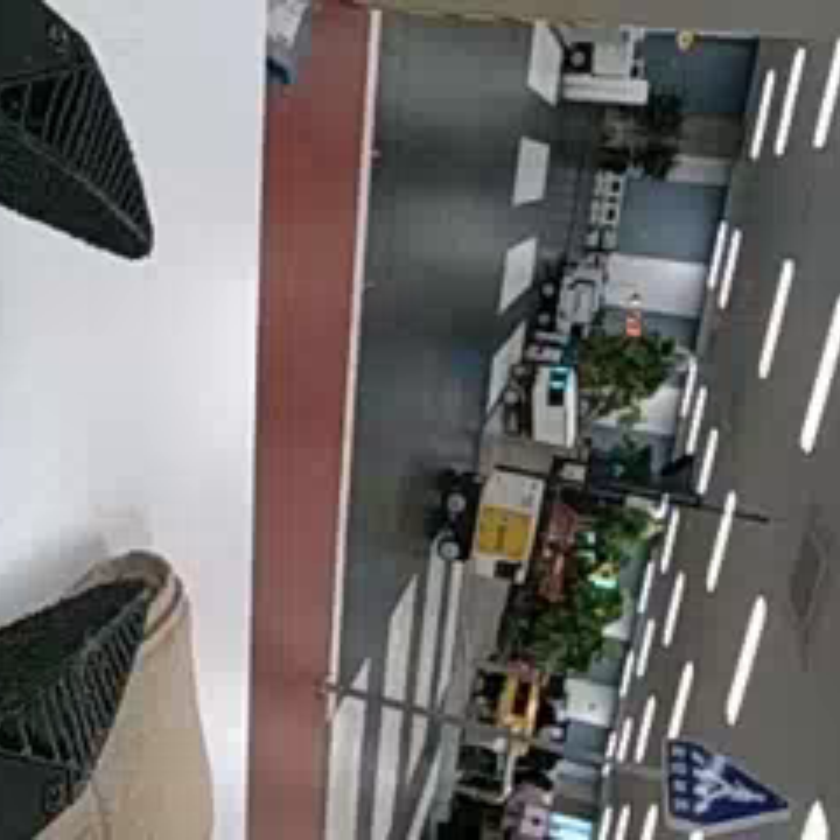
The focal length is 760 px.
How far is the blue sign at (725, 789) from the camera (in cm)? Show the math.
Real span ≈ 41.2 cm
Edges: (666, 789), (768, 789)
Span in the image = 768 - 666 = 102 px
Depth = focal length * real span / span in the image = 760 * 41.2 / 102 = 307.0 cm
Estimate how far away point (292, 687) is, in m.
3.306
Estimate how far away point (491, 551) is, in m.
5.491
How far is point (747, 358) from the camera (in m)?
9.247
